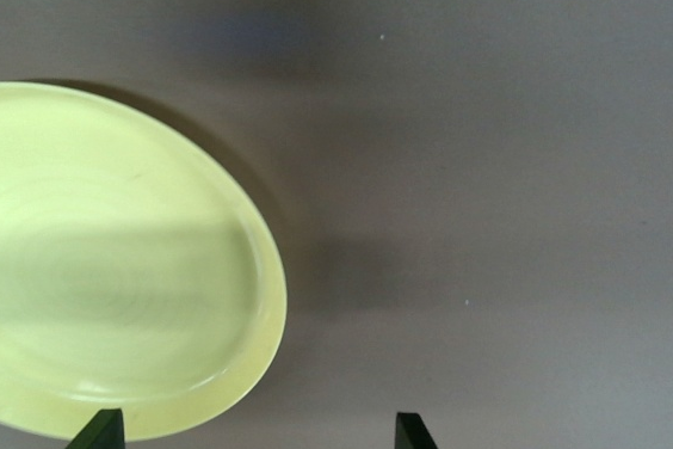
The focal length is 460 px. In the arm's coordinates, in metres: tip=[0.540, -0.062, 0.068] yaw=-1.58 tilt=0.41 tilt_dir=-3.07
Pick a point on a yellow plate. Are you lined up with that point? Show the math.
Yellow plate: pixel (96, 269)
Where the gripper would land: (265, 313)
Offset right in the picture ≈ -0.076 m
Offset up in the picture ≈ 0.022 m
Picture right, in the arm's axes = (cos(yaw), sin(yaw)) = (cos(-1.58), sin(-1.58)) = (-0.009, -1.000)
Picture up, in the arm's axes = (-sin(yaw), cos(yaw)) = (1.000, -0.009)
Move = offset right × picture right + offset up × picture up = -0.076 × (-0.009, -1.000) + 0.022 × (1.000, -0.009) = (0.023, 0.076) m
Goal = tip + move = (0.540, -0.062) + (0.023, 0.076) = (0.563, 0.014) m
Length of the move = √(0.023² + 0.076²) = 0.079 m
Lined up (within 0.02 m)? 0.079 ≥ 0.02, so no
